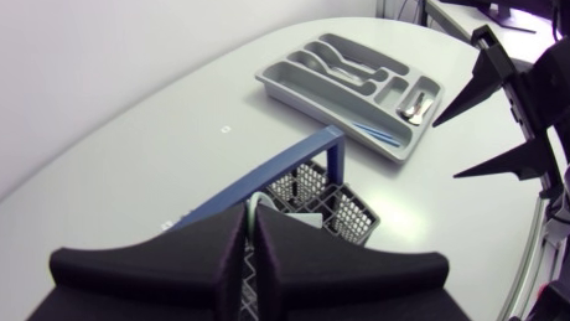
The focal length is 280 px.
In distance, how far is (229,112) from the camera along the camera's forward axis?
0.599 meters

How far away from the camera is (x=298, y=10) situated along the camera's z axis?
901 mm

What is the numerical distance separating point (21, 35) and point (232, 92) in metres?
0.517

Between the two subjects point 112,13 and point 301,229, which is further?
point 112,13

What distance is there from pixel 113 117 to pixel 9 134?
292 mm

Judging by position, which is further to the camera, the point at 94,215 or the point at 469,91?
the point at 94,215

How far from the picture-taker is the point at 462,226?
0.392 m

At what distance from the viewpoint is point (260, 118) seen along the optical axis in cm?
58.1

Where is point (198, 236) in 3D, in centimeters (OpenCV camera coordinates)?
(-2.1, 1.9, 6.7)

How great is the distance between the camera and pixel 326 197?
0.315 meters

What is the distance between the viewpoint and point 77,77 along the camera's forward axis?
49.5 cm

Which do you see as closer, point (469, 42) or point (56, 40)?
point (56, 40)

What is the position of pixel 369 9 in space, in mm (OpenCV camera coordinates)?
(457, -755, 1244)

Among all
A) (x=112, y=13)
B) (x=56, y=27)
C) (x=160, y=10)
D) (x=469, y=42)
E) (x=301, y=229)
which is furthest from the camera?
(x=469, y=42)

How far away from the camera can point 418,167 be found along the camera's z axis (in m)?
0.474

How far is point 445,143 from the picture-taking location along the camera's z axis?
1.662ft

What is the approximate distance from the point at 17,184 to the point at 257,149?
2.097 feet

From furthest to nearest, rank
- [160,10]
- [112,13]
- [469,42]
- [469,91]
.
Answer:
[469,42] → [160,10] → [112,13] → [469,91]

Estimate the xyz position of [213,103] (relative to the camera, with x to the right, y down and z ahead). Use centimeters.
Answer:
(-16.3, -13.1, 62.2)

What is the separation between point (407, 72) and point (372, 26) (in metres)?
0.339

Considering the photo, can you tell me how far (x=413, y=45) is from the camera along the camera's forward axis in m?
0.762

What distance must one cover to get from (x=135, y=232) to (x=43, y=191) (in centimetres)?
30.5

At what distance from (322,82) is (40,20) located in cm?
62.9
